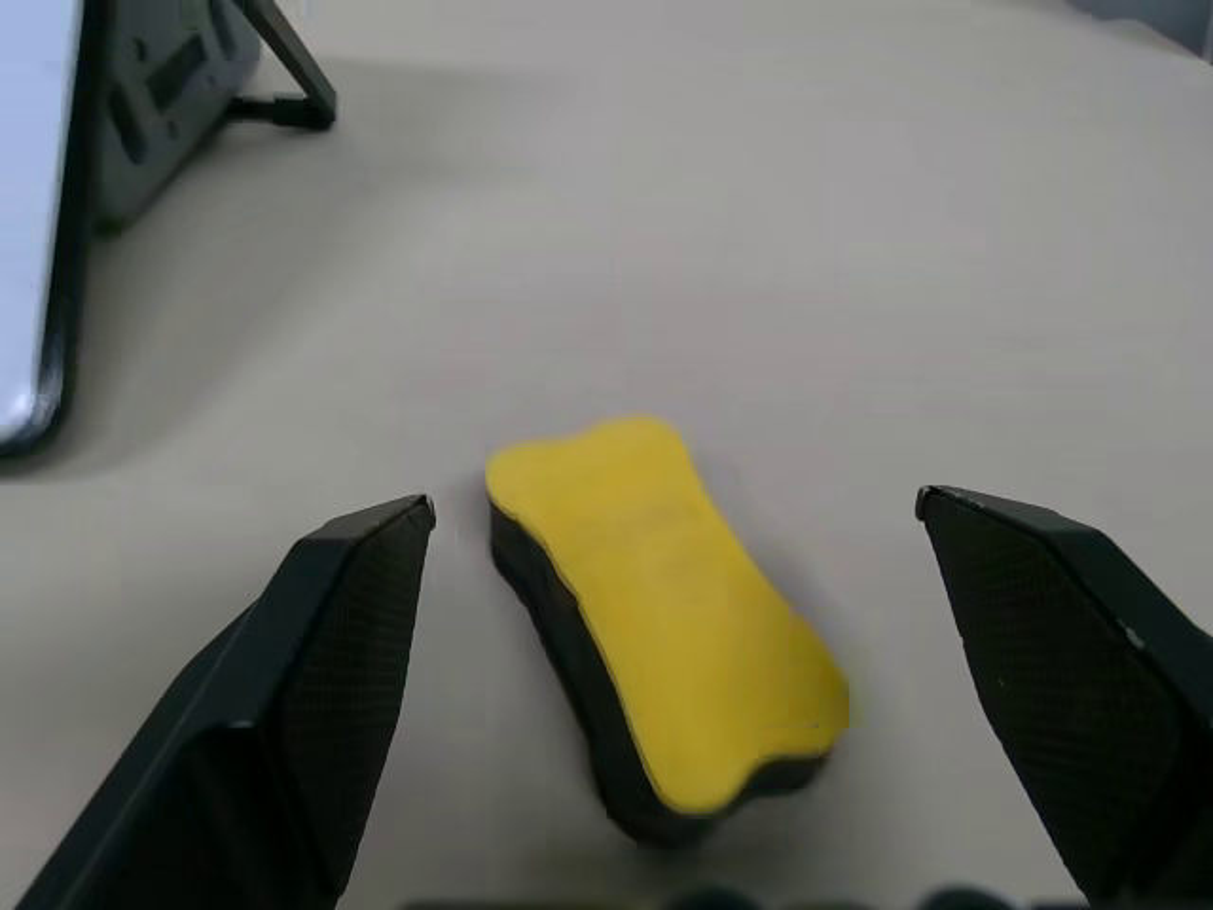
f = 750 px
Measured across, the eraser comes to 3.6 cm.
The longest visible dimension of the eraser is 6.7 cm.
